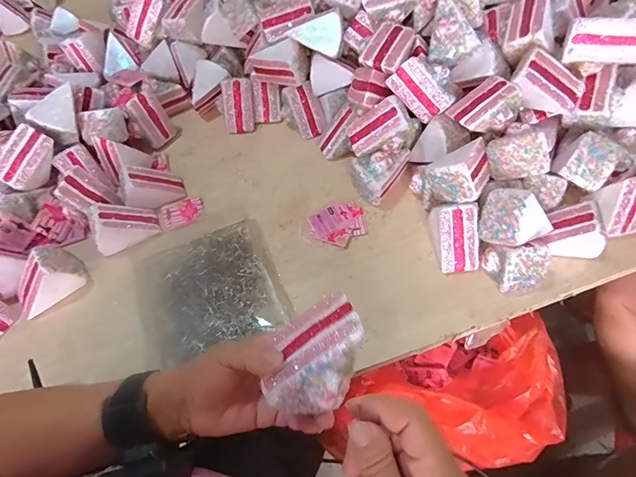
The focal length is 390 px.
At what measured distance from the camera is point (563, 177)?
20.86 inches

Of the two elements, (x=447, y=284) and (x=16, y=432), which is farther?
(x=447, y=284)

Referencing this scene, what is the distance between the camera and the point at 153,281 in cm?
57.2

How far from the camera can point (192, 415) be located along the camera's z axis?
12.43 inches

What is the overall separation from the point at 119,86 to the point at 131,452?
0.647 m

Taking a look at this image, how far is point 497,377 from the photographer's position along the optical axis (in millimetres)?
588

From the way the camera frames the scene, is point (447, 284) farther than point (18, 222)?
No

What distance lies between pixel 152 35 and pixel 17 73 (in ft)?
0.959

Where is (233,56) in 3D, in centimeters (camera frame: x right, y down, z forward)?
(-16.9, -36.3, 77.9)

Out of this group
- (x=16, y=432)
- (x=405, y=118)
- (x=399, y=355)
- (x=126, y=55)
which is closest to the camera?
(x=16, y=432)

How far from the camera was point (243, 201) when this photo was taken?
63.6 cm

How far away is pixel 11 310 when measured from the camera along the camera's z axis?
0.573 meters

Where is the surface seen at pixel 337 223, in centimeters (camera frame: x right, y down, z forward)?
(2.9, -2.2, 58.6)

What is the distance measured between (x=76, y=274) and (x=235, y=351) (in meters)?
0.379

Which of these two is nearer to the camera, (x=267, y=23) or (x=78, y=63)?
(x=267, y=23)

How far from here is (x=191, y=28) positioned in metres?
0.750

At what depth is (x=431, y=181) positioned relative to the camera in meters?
0.536

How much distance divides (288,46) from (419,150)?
0.935 ft

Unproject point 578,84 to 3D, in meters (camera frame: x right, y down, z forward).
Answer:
(0.357, -0.212, 0.536)

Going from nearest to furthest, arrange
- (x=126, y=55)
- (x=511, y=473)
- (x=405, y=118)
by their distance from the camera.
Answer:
(x=405, y=118) < (x=126, y=55) < (x=511, y=473)

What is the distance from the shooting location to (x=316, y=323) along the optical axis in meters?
0.298

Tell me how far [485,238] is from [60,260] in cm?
59.2

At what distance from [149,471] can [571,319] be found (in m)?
1.478
